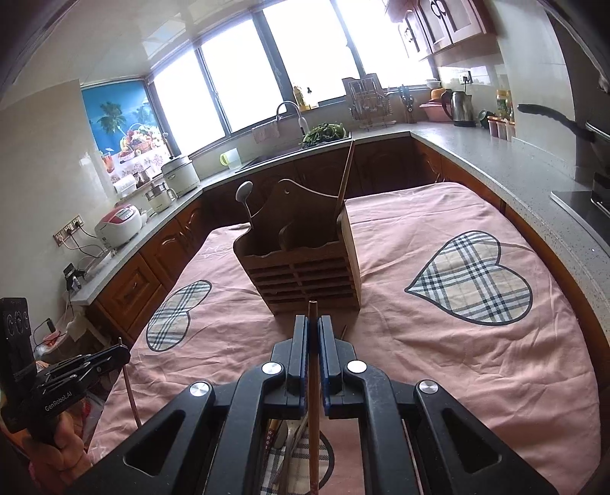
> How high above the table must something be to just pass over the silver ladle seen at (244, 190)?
181 millimetres
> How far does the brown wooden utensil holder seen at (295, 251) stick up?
161 millimetres
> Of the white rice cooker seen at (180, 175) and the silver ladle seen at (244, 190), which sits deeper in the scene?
The white rice cooker
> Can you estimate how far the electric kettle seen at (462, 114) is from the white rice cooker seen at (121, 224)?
2035 millimetres
